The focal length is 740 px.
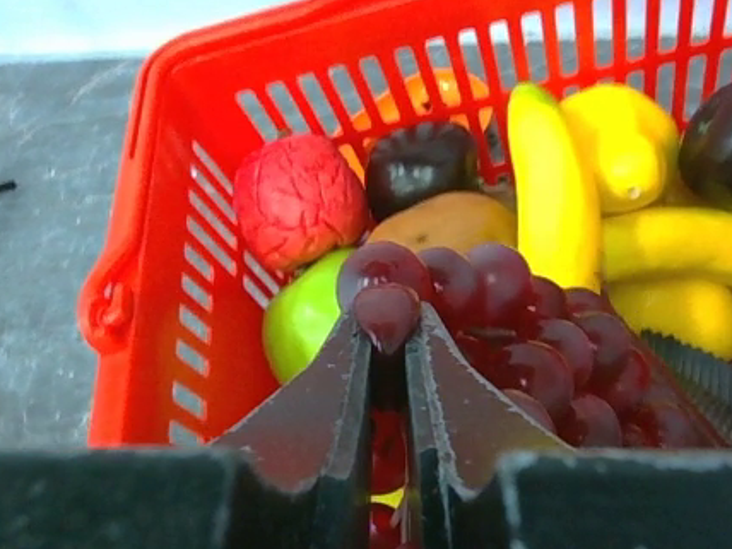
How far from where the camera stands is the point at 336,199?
0.35m

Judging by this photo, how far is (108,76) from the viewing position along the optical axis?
765 mm

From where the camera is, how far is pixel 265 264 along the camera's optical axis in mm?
358

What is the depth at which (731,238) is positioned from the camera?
1.057 feet

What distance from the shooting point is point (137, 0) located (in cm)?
73.8

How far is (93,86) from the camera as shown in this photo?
30.04 inches

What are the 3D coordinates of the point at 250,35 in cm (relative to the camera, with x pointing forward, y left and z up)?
(33.7, 5.3, 11.1)

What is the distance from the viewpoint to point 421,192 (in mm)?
348

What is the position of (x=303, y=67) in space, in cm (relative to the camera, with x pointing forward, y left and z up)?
(34.9, 2.9, 9.9)

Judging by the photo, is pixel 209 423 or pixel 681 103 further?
pixel 681 103

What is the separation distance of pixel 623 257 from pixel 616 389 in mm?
146

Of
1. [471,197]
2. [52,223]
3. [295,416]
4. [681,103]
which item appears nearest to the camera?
[295,416]

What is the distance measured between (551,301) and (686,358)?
0.16 metres

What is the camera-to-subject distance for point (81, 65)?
2.591ft

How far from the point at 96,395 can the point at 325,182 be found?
0.14 meters

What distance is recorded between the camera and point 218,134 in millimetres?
369

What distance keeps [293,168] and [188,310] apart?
0.08 metres

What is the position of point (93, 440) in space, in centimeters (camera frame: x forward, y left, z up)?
(25.1, 9.0, -5.4)

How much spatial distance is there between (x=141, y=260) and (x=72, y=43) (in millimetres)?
625

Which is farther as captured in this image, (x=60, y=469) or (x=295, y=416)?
(x=295, y=416)

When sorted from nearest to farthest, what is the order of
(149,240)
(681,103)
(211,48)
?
(149,240) → (211,48) → (681,103)

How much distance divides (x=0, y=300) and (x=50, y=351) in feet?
0.28
